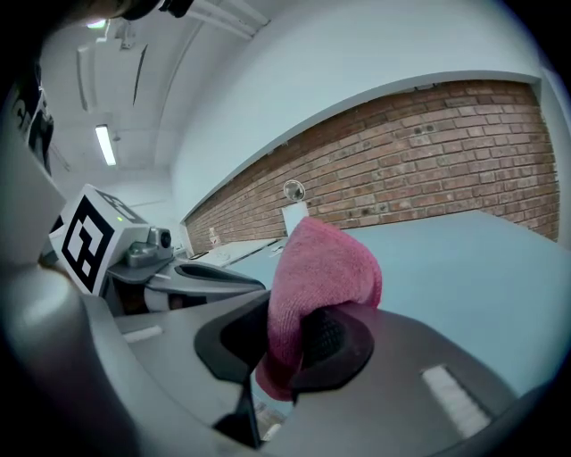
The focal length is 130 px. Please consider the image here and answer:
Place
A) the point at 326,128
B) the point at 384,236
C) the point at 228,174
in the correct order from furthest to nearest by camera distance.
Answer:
the point at 228,174, the point at 326,128, the point at 384,236

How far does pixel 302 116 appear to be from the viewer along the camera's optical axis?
617mm

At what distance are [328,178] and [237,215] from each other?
39.44 inches

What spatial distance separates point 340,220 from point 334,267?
2.426 ft

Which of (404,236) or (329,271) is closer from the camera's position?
(329,271)

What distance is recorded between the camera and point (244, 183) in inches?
47.20

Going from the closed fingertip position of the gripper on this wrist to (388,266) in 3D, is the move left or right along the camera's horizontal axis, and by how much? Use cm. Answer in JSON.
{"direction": "right", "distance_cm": 26.1}

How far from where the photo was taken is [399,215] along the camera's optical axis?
57.2cm

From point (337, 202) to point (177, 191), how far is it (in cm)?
321.4

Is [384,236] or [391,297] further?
[384,236]

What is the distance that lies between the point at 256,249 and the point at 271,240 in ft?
0.56

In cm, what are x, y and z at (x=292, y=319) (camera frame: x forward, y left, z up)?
(7.5, -0.3, -5.8)

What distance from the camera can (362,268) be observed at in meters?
0.09

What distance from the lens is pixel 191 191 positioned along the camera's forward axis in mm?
1796

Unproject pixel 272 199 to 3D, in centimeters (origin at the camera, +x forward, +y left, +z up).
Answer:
(104.5, 11.4, 20.6)

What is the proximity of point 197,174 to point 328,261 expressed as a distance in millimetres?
2012

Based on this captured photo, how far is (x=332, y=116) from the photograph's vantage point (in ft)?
2.10

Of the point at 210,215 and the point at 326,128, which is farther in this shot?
the point at 210,215

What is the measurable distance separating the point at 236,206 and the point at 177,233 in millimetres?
2660

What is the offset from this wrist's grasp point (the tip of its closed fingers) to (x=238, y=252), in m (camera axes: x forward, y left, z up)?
(0.810, 0.335, -0.135)

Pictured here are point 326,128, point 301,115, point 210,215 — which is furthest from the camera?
point 210,215

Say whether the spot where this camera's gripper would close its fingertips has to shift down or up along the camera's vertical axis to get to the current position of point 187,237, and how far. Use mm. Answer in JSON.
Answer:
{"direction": "down", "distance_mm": 252}

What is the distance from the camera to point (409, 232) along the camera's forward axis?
1.367ft

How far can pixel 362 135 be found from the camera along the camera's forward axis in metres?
0.58

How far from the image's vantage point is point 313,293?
7.8 centimetres

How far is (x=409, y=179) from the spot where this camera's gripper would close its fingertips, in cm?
77.6

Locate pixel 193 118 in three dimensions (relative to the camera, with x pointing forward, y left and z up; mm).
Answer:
(1412, 1362, 1561)
